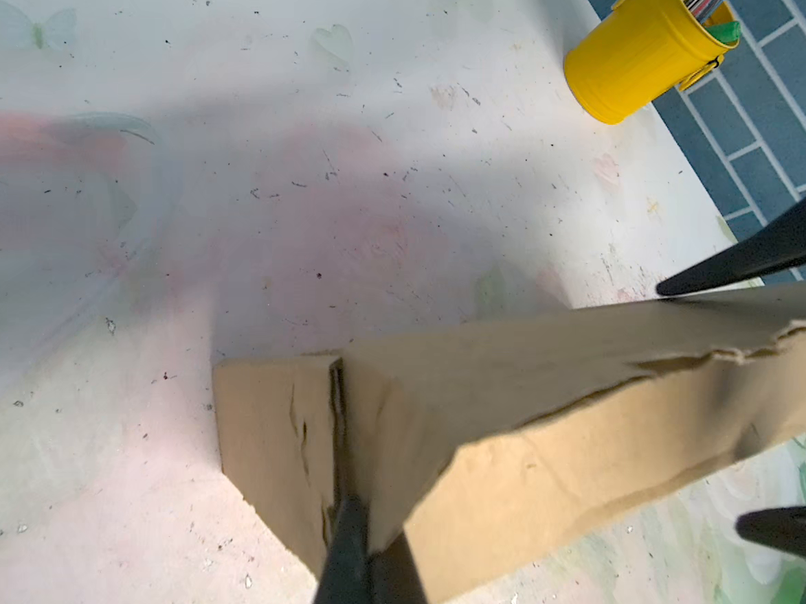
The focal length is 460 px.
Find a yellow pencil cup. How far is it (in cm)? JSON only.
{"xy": [650, 48], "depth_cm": 42.7}
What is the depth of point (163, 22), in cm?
30.9
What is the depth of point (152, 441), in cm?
22.8
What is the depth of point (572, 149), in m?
0.46
